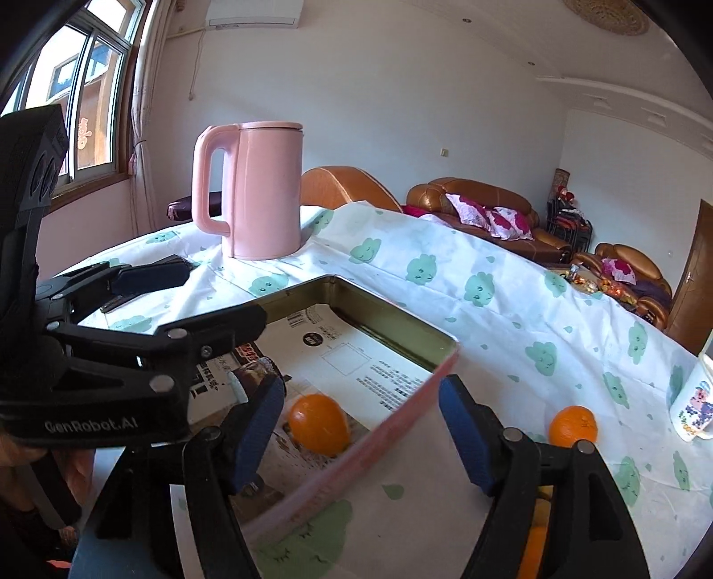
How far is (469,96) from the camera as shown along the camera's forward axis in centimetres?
222.9

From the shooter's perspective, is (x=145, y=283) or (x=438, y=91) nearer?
(x=145, y=283)

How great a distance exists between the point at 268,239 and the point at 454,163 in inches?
116.66

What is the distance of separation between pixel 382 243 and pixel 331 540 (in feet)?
1.311

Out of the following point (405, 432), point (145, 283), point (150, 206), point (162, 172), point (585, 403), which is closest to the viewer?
point (145, 283)

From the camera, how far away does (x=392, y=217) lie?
1.511ft

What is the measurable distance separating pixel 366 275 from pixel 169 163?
229.7 cm

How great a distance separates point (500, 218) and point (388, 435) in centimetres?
290.5

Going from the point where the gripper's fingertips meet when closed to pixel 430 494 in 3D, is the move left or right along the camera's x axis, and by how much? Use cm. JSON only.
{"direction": "right", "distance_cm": 4.3}

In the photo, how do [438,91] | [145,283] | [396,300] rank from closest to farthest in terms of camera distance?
[145,283], [396,300], [438,91]

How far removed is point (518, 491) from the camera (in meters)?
0.050

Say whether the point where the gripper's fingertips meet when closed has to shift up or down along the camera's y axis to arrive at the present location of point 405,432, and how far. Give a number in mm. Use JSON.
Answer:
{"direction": "down", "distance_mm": 51}

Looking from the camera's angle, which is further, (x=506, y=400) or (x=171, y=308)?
(x=171, y=308)

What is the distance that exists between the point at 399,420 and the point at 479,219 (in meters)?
2.511

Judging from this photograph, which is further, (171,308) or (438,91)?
(438,91)

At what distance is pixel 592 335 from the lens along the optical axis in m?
0.283

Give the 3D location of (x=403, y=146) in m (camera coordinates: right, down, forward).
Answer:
(0.431, -1.593, 2.355)

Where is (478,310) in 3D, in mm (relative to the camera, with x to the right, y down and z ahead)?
(156, 4, 338)

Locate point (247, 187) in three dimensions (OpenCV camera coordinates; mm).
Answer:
(-165, -174, 349)

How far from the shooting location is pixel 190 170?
1.730 metres

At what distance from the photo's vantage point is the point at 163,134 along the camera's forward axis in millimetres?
1452

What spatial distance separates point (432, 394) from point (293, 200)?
35.2 centimetres

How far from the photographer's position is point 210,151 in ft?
0.940

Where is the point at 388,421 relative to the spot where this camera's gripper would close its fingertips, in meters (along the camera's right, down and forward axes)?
(0.014, 0.025, 0.008)

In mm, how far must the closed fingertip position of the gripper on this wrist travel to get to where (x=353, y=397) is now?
79

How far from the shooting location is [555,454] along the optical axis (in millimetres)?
64

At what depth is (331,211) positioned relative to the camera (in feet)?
1.583
